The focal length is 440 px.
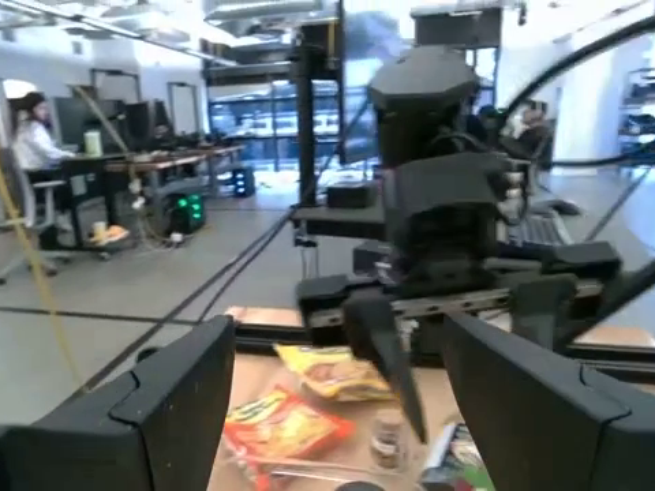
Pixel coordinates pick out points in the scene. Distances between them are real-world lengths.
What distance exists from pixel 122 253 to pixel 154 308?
1538 mm

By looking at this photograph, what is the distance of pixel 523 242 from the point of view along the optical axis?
0.923 metres

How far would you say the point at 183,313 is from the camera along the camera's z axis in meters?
2.904

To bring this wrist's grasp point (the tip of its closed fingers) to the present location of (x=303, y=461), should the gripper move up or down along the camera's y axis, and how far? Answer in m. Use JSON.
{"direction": "down", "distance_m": 0.207}

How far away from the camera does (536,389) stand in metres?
0.073

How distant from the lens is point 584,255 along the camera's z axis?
0.248 meters

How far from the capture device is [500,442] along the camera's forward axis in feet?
0.278

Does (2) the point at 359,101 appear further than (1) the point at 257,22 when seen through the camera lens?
No

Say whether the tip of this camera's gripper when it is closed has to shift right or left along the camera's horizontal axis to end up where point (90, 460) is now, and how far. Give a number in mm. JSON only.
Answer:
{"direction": "left", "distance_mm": 27}

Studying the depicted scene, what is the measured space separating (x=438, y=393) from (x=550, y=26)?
560.9 centimetres

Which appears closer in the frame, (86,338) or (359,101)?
(359,101)

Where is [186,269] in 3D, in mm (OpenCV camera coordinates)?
(-1210, 204, 3697)

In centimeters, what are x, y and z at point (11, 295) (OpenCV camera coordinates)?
(-241.2, 38.0, 317.2)

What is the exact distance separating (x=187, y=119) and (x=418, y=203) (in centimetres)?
574.6

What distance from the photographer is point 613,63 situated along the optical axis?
15.735 feet

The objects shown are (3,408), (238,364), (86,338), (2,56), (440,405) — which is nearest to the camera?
(440,405)

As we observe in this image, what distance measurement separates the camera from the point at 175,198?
467.0 cm

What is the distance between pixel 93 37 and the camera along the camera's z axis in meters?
5.126

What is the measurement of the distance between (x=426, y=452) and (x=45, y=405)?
207.2 cm

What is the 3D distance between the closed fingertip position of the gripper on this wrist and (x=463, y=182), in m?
0.156

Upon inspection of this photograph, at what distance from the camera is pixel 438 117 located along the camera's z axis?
270 millimetres

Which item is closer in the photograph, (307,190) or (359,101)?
(359,101)

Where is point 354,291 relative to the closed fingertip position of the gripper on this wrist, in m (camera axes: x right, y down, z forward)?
(0.014, 0.008, 0.161)

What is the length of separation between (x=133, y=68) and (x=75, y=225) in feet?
7.874

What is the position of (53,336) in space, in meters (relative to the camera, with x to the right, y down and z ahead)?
(-1.681, 0.557, 2.573)

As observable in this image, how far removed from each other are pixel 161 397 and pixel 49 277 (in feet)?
13.737

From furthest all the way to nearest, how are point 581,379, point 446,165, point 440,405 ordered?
point 440,405 > point 446,165 > point 581,379
